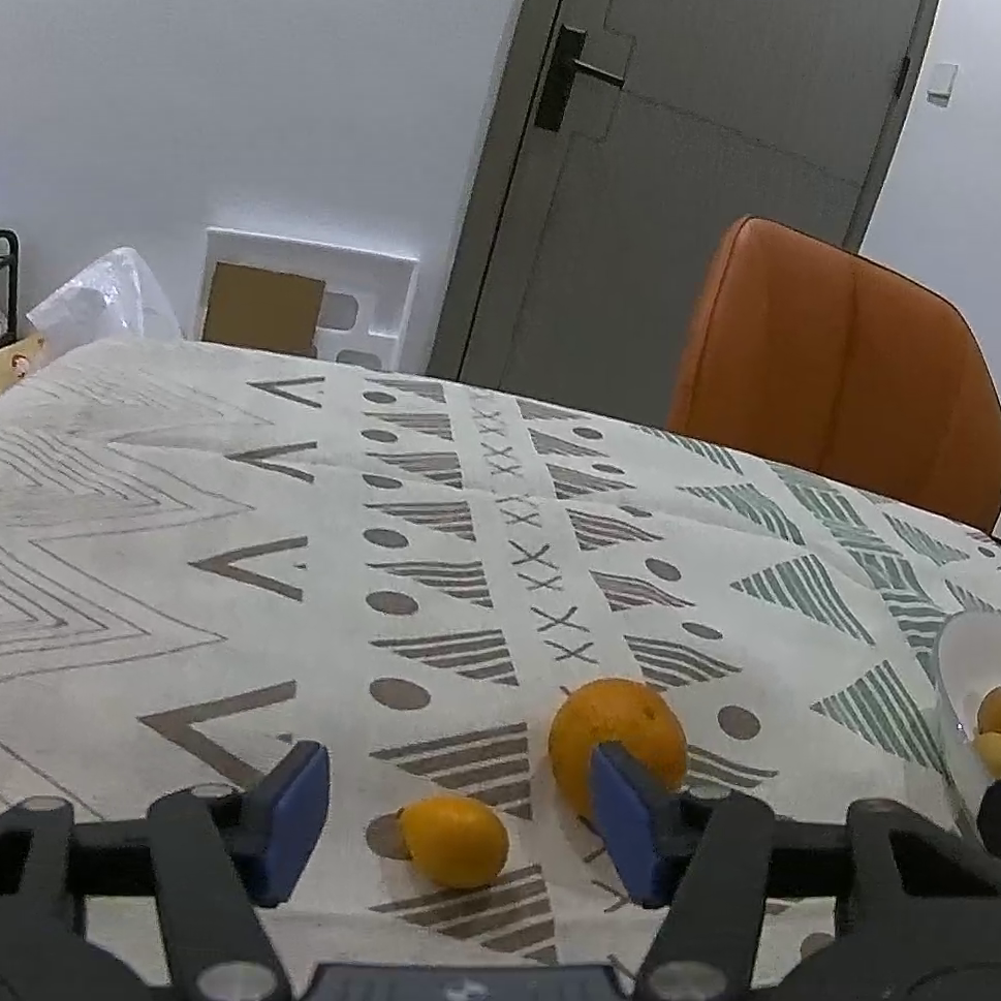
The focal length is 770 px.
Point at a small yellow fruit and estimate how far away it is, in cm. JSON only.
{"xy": [457, 839], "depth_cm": 18.3}
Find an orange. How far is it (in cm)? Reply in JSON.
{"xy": [623, 713], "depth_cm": 20.7}
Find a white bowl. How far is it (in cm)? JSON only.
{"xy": [984, 652], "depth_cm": 30.5}
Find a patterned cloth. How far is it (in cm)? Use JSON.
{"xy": [175, 563], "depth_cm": 26.2}
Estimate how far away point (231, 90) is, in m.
1.297
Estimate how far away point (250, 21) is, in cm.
121.6
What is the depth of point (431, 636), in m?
0.261
